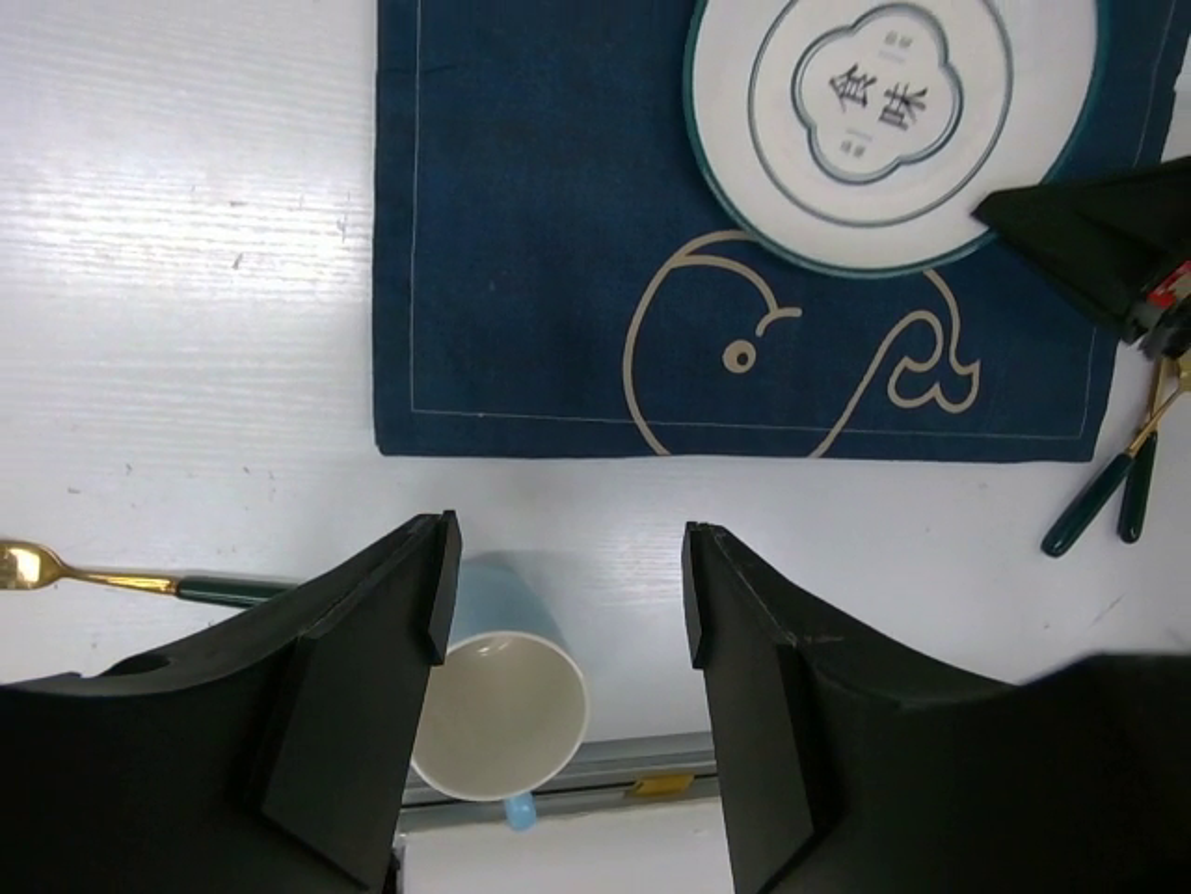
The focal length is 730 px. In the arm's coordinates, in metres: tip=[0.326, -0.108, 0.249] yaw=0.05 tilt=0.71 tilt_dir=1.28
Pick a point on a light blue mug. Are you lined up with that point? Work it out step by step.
Light blue mug: pixel (494, 699)
Spot straight below the gripper: (460, 387)
Error right in the image ≈ 0.004 m
Error up in the image ≈ -0.135 m
Image right, in the arm's axes = (cos(yaw), sin(yaw)) = (cos(0.05), sin(0.05)) = (0.999, 0.050)
Image up, in the arm's axes = (-sin(yaw), cos(yaw)) = (-0.050, 0.999)
Move = error right × image right + error up × image up = 0.004 × (0.999, 0.050) + (-0.135) × (-0.050, 0.999) = (0.011, -0.135) m
Goal = tip + move = (0.326, -0.108) + (0.011, -0.135) = (0.337, -0.243) m
Distance to move = √(0.011² + (-0.135)²) = 0.135 m
Lined up (within 0.02 m)? 0.135 ≥ 0.02, so no
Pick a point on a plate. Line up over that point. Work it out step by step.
Plate: pixel (894, 121)
Spot straight below the gripper: (460, 387)
Error right in the image ≈ 0.208 m
Error up in the image ≈ 0.129 m
Image right, in the arm's axes = (cos(yaw), sin(yaw)) = (cos(0.05), sin(0.05)) = (0.999, 0.050)
Image up, in the arm's axes = (-sin(yaw), cos(yaw)) = (-0.050, 0.999)
Move = error right × image right + error up × image up = 0.208 × (0.999, 0.050) + 0.129 × (-0.050, 0.999) = (0.201, 0.139) m
Goal = tip + move = (0.326, -0.108) + (0.201, 0.139) = (0.527, 0.031) m
Distance to move = √(0.201² + 0.139²) = 0.244 m
Lined up before moving (within 0.02 m)? 0.244 ≥ 0.02, so no
